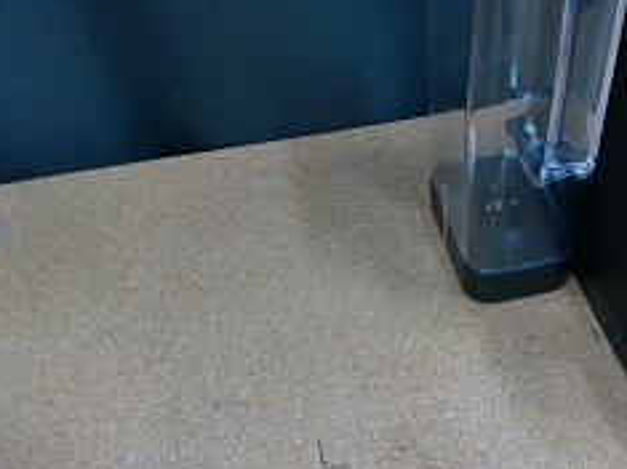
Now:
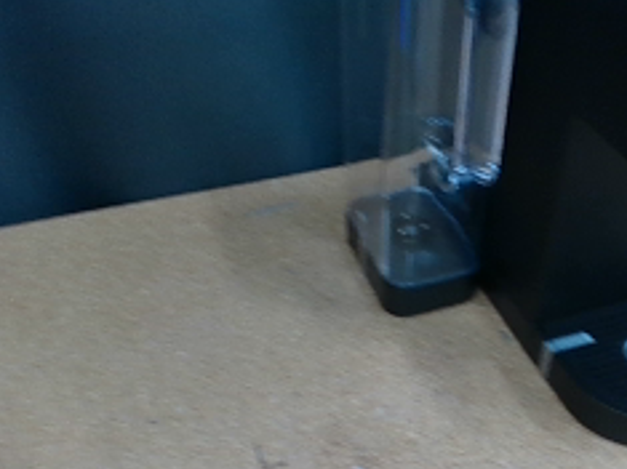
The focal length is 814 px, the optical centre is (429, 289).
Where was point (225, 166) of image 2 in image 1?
[309, 113]
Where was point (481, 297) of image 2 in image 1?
[572, 284]
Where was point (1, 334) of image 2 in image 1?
[73, 293]
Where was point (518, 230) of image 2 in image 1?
[621, 227]
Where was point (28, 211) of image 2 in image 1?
[106, 154]
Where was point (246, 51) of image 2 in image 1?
out of view
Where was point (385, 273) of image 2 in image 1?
[466, 257]
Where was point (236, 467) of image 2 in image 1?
[296, 466]
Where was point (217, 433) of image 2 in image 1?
[280, 424]
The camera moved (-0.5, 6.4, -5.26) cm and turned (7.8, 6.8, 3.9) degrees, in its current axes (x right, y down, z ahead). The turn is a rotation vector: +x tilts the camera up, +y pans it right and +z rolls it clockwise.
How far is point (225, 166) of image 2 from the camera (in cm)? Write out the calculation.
Same point in image 1: (309, 113)
Lens distortion: small
Corrected for the turn = (309, 113) rotated by (-7.8, -6.8, -3.9) degrees = (203, 235)
Shift in y = 235 - 166 = 69 px
Pixels from centre = 235 - 289 = -54 px
Depth = (focal length * move down - pixels from centre * move ahead) / shift = (814 * 6.4 - (-54) * (-5.26)) / 69 = (5209.6 - 284.04) / 69 = 4925.56 / 69 = 71.4 cm
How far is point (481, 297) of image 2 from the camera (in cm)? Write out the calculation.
Same point in image 1: (572, 284)
Lens distortion: small
Corrected for the turn = (572, 284) rotated by (-7.8, -6.8, -3.9) degrees = (478, 388)
Shift in y = 388 - 297 = 91 px
Pixels from centre = 388 - 289 = 99 px
Depth = (focal length * move down - pixels from centre * move ahead) / shift = (814 * 6.4 - 99 * (-5.26)) / 91 = (5209.6 - (-520.74)) / 91 = 5730.34 / 91 = 63.0 cm
